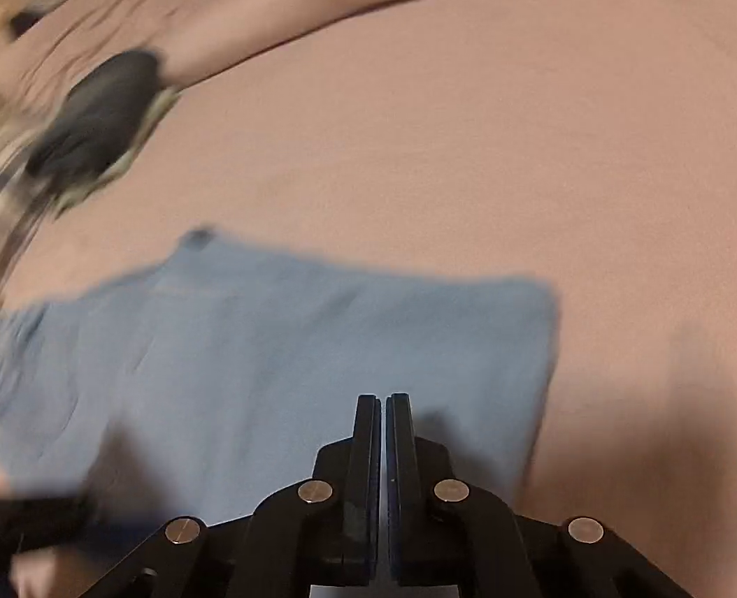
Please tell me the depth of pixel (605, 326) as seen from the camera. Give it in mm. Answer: About 140mm.
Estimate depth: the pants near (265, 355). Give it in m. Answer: 0.197m.
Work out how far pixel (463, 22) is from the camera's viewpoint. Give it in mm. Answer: Maybe 300mm.
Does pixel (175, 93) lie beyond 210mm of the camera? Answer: yes
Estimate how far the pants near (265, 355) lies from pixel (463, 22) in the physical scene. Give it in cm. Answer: About 30.7cm.
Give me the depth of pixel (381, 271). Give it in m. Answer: 0.199m from the camera.
